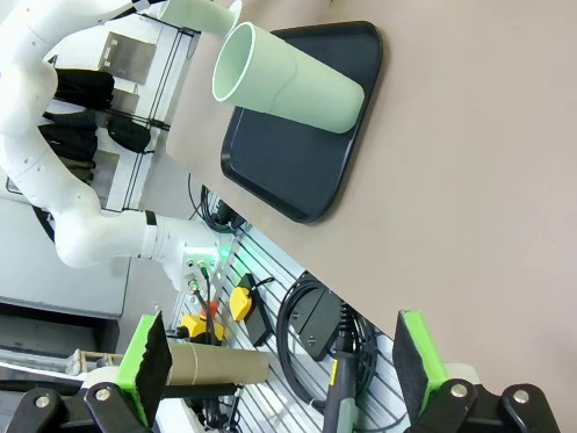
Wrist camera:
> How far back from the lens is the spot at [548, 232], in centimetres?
around 27.5 cm
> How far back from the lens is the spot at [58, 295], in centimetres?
around 417.0 cm
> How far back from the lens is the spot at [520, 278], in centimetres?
around 28.8 cm
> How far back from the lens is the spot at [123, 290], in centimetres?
around 449.1 cm
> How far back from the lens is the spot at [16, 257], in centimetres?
around 385.7 cm
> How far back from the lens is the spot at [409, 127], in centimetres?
around 40.9 cm
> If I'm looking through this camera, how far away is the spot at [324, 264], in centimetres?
around 48.2 cm
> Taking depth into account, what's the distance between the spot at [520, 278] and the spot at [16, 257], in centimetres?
around 473.5 cm
